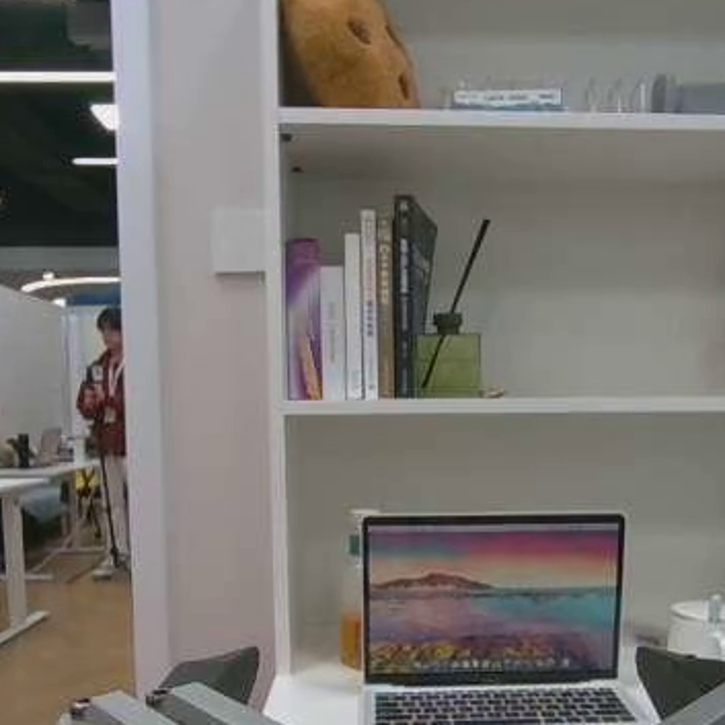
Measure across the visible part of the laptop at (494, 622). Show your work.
Physical size ≈ 29.7 cm
Edge pixels: (364, 622), (621, 622)
Size in the image = 621 - 364 = 257 px
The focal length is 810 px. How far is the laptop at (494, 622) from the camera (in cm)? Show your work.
Distance from the camera = focal length × physical size / size in the image = 810 × 29.7 / 257 = 93.6 cm
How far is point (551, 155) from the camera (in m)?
1.071
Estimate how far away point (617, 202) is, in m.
1.216
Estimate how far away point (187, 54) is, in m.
1.172
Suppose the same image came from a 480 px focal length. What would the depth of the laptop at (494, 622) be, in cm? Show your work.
Distance from the camera = focal length × physical size / size in the image = 480 × 29.7 / 257 = 55.5 cm
